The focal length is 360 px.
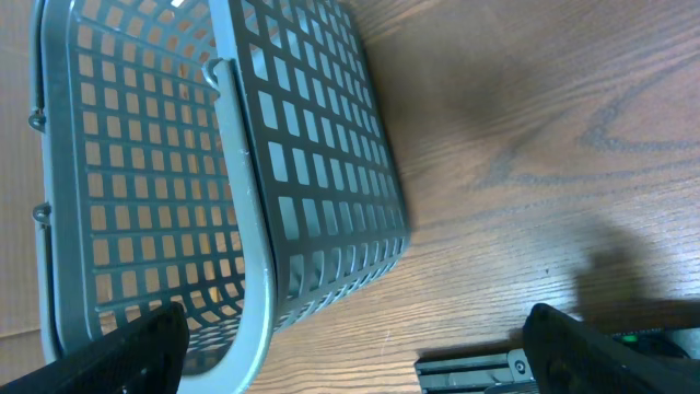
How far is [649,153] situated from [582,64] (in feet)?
0.329

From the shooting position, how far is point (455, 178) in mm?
391

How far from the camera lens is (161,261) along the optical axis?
33.4 cm

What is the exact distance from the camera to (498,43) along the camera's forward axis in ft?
1.222

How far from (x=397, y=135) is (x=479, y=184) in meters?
0.115

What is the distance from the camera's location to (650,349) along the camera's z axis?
0.901 feet

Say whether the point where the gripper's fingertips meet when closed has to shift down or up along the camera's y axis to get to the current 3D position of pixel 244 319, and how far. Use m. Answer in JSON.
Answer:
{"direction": "down", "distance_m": 0.023}

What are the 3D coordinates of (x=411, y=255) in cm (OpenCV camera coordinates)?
(6.9, 6.8, 41.5)

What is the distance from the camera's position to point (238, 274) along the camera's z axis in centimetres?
41.7

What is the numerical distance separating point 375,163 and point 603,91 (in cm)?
21.8

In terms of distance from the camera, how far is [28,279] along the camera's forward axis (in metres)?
0.484

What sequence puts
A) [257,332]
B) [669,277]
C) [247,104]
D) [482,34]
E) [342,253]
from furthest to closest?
1. [482,34]
2. [669,277]
3. [342,253]
4. [247,104]
5. [257,332]

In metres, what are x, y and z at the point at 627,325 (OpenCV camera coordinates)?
(0.238, 0.111, 0.305)

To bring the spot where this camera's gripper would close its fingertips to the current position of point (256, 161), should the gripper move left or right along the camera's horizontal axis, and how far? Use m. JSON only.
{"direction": "left", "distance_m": 0.046}

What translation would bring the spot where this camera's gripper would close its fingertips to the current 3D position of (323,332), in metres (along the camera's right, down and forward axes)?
(-0.039, 0.148, 0.384)

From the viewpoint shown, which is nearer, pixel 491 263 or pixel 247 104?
pixel 247 104

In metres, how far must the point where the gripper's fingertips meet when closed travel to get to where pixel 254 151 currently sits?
0.111

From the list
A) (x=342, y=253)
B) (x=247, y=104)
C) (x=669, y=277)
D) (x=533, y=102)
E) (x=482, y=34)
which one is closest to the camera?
(x=247, y=104)

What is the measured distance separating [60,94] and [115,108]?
50 mm

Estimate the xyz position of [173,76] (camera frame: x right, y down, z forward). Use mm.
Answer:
(-216, -146, 425)

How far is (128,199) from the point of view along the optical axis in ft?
1.058

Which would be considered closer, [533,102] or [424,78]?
[533,102]

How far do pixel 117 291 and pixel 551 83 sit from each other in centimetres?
43.4

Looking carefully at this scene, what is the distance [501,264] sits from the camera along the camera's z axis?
14.27 inches

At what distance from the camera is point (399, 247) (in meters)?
0.377

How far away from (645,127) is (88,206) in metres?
0.476

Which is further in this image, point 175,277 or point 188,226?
point 188,226
